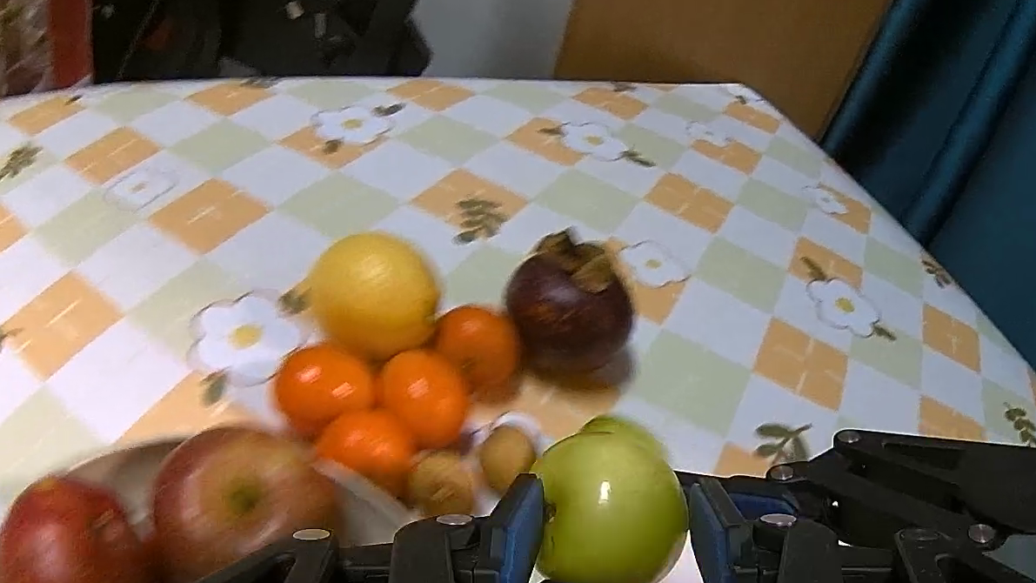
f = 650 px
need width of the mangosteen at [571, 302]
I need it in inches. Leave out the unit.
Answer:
2.1
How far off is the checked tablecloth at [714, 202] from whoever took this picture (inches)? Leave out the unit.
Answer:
18.5
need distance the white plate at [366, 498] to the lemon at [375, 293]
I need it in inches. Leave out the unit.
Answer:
3.3
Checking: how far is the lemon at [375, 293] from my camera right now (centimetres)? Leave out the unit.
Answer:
24.8
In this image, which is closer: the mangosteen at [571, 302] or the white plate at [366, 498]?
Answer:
white plate
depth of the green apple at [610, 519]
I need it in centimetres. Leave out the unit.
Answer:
14.7
